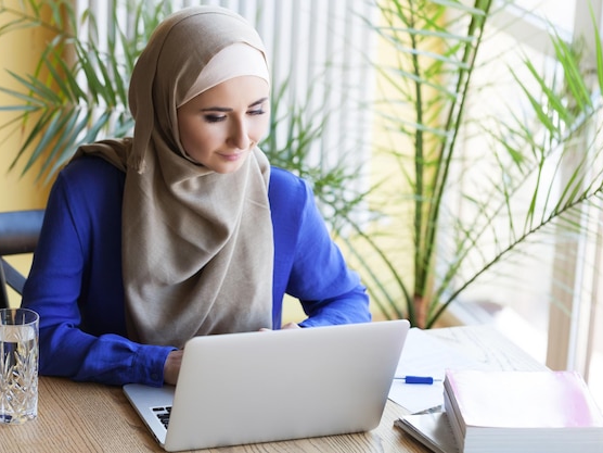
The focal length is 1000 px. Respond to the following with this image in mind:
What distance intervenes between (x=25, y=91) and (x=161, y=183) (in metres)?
1.72

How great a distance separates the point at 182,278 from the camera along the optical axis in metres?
1.87

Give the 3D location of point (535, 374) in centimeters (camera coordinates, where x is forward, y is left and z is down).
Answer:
(157, -37, 23)

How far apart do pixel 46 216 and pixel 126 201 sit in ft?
0.50

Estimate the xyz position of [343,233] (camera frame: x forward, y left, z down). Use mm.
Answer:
(3913, -164, 26)

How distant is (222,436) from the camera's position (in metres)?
1.44

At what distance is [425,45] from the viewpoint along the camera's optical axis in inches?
153

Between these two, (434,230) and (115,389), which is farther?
(434,230)

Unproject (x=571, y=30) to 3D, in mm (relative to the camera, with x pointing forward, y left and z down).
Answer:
(3133, -846, -613)

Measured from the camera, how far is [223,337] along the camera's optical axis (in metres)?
1.37

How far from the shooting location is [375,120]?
3.81m

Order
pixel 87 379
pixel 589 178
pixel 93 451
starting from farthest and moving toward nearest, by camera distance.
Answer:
pixel 589 178 > pixel 87 379 > pixel 93 451

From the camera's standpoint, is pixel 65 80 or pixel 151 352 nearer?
pixel 151 352

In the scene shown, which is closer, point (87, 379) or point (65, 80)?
point (87, 379)

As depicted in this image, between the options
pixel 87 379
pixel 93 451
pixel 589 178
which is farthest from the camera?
pixel 589 178

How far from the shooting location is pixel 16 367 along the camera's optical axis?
4.89 feet

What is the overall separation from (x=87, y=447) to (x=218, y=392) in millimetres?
208

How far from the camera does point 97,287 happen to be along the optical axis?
6.22 feet

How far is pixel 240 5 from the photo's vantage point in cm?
347

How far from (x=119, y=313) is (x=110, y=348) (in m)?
0.25

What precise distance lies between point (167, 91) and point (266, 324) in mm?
494

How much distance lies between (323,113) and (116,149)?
71.9 inches

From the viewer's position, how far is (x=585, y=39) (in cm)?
294
